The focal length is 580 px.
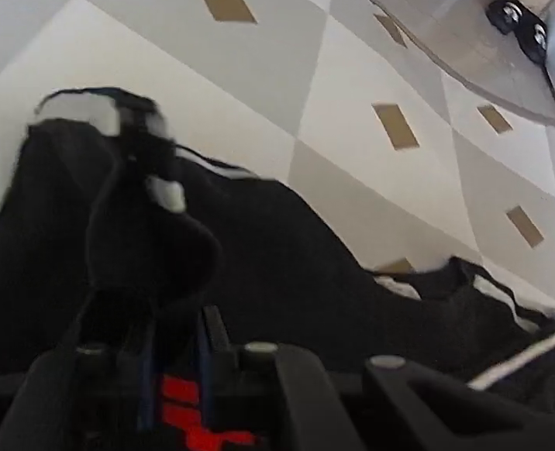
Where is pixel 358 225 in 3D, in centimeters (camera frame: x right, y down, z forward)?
(5.3, 0.0, 37.4)

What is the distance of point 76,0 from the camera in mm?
329

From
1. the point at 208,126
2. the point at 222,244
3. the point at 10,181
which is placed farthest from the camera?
the point at 208,126

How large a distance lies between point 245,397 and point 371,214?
0.301 meters

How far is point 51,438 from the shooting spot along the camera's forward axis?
0.069m

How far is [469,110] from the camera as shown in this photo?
2.108 ft

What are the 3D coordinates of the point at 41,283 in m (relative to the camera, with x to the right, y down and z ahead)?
(-0.086, 0.022, 0.200)

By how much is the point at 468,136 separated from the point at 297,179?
306mm

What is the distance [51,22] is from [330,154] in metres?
0.206

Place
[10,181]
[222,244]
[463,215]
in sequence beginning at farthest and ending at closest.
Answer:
1. [463,215]
2. [222,244]
3. [10,181]

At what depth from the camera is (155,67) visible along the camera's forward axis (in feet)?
1.117

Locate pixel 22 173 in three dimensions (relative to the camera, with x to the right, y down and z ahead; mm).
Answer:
(-106, -21, 224)

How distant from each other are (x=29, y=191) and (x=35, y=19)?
14.0cm

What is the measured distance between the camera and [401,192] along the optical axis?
43.0 centimetres

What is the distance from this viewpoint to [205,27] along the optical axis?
39.2 cm

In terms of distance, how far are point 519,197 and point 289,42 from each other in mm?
298

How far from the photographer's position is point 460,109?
2.051 feet

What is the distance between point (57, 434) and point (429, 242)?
36.4 centimetres

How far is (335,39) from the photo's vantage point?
19.51 inches

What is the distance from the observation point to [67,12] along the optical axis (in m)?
0.319

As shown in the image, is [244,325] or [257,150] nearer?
[244,325]

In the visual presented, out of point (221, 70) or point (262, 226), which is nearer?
point (262, 226)

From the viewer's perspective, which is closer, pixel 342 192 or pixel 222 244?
pixel 222 244
